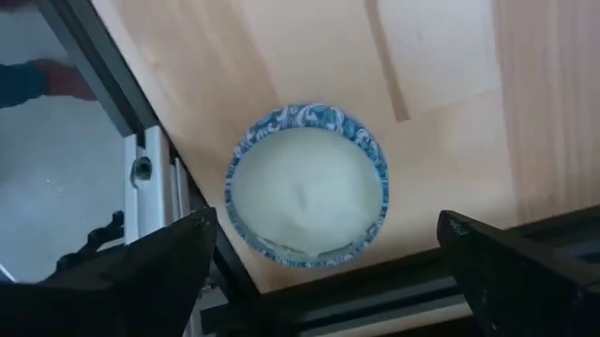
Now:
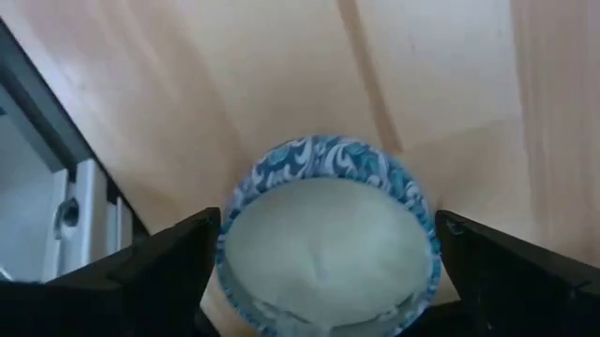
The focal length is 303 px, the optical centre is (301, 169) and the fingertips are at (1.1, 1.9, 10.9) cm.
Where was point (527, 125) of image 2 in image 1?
[505, 100]
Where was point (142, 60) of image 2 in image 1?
[205, 43]
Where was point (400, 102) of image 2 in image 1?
[409, 79]
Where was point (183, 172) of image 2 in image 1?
[231, 137]
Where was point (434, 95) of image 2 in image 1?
[435, 73]
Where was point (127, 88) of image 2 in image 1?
[192, 66]
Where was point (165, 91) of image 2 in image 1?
[223, 68]
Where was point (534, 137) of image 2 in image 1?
[510, 108]
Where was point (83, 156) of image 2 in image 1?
[150, 124]
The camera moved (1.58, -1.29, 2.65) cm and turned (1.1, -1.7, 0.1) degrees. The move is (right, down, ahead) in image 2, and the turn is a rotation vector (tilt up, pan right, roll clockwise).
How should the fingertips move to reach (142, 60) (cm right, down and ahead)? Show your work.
In image 1: (205, 43)
Lens distortion: small
Without the rotation = (205, 43) rotated by (-1.1, 1.7, -0.1) degrees = (215, 51)
Shift in x = 215 - 142 = 73 px
Pixels from centre = 215 - 301 = -86 px
Depth = (focal length * move right - pixels from centre * move ahead) / shift = (303 * 1.58 - (-86) * 2.65) / 73 = (478.74 - (-227.9)) / 73 = 706.64 / 73 = 9.7 cm
Right of the camera = (x - centre x) * depth / focal length = (142 - 301) * 9.7 / 303 = -5.1 cm
Down from the camera = (y - centre y) * depth / focal length = (60 - 169) * 9.7 / 303 = -3.5 cm
From the fingertips = (right, down, depth) - fingertips = (-5.1, -3.5, 9.7) - (1.1, 1.9, 10.9) = (-6.2, -5.4, -1.2) cm
Between the fingers? no
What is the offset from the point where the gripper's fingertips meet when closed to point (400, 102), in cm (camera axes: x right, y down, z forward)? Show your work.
In image 1: (409, 79)
Lens distortion: small
Without the rotation = (409, 79) rotated by (-1.1, 1.7, -0.1) degrees = (418, 84)
Shift in x = 418 - 400 = 18 px
Pixels from centre = 418 - 301 = 117 px
Depth = (focal length * move right - pixels from centre * move ahead) / shift = (303 * 1.58 - 117 * 2.65) / 18 = (478.74 - 310.05) / 18 = 168.69 / 18 = 9.4 cm
Right of the camera = (x - centre x) * depth / focal length = (400 - 301) * 9.4 / 303 = 3.1 cm
Down from the camera = (y - centre y) * depth / focal length = (102 - 169) * 9.4 / 303 = -2.1 cm
From the fingertips = (right, down, depth) - fingertips = (3.1, -2.1, 9.4) - (1.1, 1.9, 10.9) = (2.0, -4.0, -1.5) cm
Between the fingers? no
